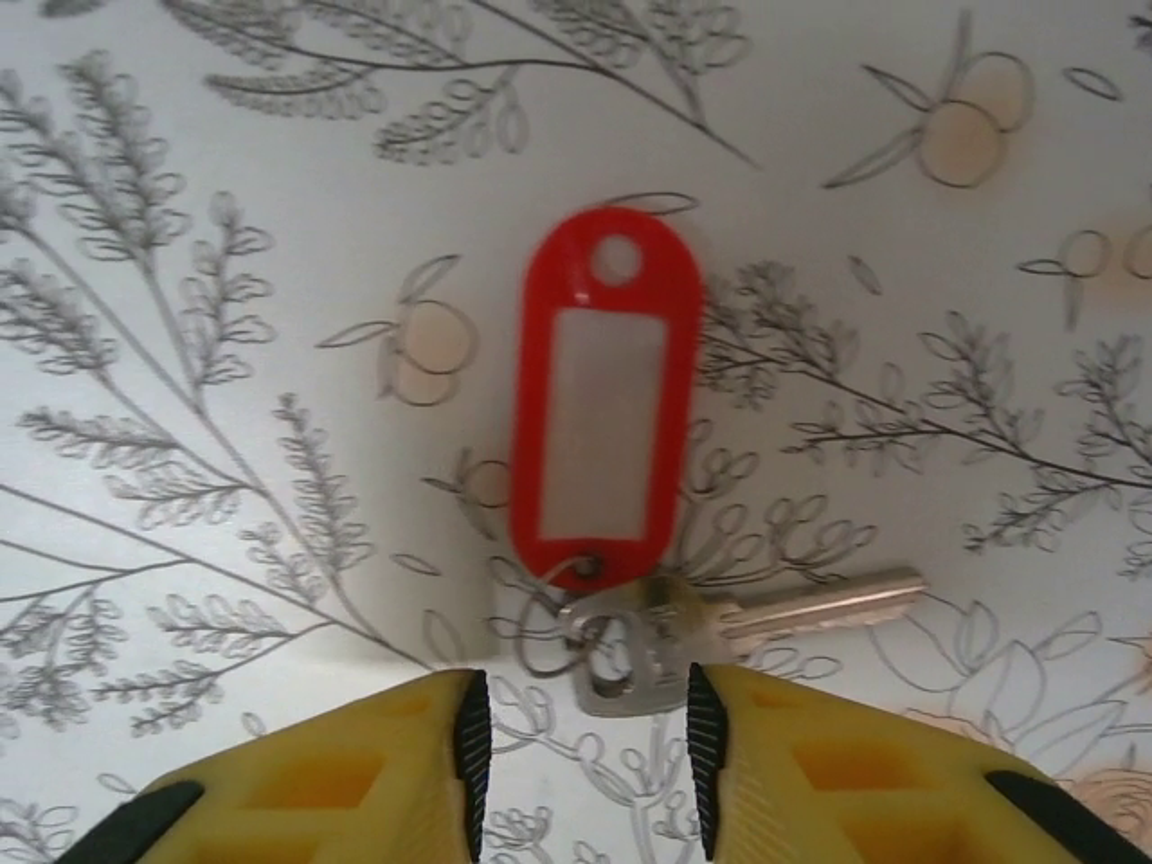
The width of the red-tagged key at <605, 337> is 21 mm.
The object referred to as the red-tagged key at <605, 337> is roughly 50 mm long.
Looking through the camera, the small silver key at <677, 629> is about 102 mm away.
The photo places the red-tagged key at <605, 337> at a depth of 85 mm.
